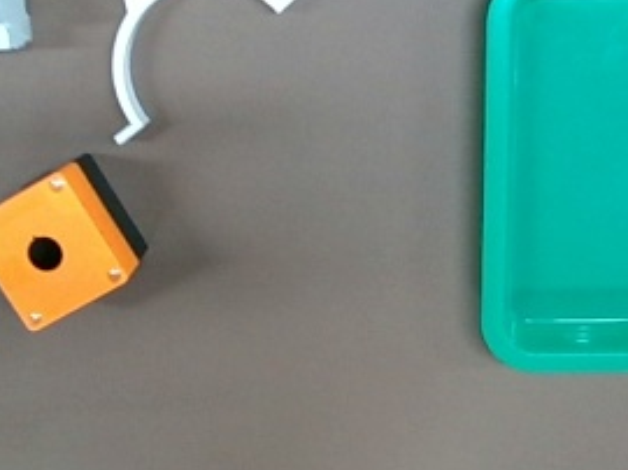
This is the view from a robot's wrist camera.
lens-to-pixel 187,119 distance (centimeters)	58
viewer distance to pixel 624,10 (centimeters)	55
depth at pixel 368,233 (centimeters)	60
distance camera to pixel 617,403 (centimeters)	63
